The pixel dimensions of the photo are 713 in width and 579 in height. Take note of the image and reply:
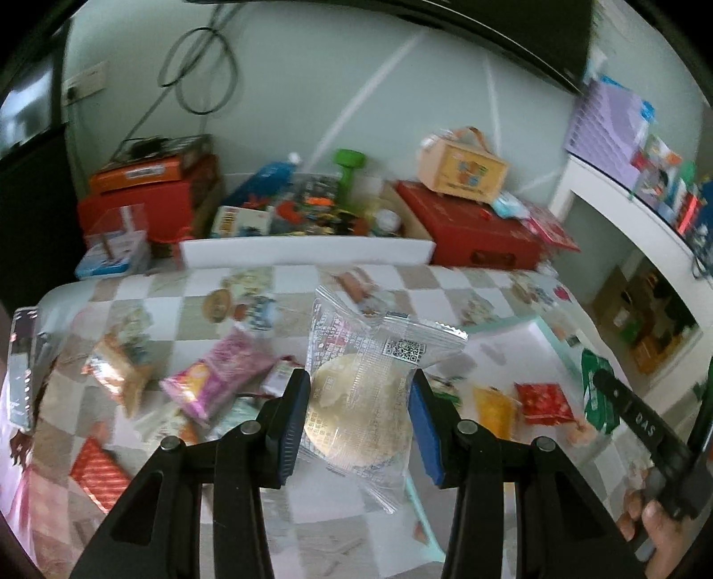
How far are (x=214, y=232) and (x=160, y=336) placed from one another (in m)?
0.227

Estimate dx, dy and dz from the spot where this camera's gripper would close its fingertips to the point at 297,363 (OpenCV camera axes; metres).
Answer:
(-0.055, 0.020, 0.124)

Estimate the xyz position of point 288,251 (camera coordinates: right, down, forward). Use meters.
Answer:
(-0.097, -0.081, 0.389)

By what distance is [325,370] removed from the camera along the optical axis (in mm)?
119

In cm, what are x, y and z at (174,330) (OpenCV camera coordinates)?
(-21.5, 2.9, 27.3)

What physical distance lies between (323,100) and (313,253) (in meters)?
0.388

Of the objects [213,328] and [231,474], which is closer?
[231,474]

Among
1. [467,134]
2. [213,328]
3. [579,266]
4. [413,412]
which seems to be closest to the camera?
[413,412]

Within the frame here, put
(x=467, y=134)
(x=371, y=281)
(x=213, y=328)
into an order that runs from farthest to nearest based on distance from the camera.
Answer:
(x=467, y=134) > (x=371, y=281) > (x=213, y=328)

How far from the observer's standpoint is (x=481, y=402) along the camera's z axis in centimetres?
23.8

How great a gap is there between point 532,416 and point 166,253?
0.653 meters

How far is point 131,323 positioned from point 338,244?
315 mm

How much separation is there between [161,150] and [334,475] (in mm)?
604

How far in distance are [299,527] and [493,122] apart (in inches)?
34.94

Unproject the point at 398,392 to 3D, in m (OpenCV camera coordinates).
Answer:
(0.017, 0.035, 0.106)

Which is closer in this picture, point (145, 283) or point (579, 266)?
point (145, 283)

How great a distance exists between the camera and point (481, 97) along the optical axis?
49.6 cm

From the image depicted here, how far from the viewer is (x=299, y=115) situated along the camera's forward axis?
19.55 inches

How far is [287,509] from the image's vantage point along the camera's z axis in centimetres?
17.7

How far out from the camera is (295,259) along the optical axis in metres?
0.397

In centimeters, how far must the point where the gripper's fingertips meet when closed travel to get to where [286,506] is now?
15.1

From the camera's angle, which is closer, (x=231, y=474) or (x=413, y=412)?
(x=231, y=474)

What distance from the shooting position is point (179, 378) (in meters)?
0.209

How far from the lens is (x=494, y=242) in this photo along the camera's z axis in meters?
0.530

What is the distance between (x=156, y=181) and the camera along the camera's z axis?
36.2cm

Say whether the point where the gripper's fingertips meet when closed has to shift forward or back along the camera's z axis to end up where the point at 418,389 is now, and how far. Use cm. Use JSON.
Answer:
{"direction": "back", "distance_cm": 3.3}

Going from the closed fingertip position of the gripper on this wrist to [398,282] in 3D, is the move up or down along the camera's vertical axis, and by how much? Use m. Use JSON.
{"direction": "up", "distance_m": 0.070}
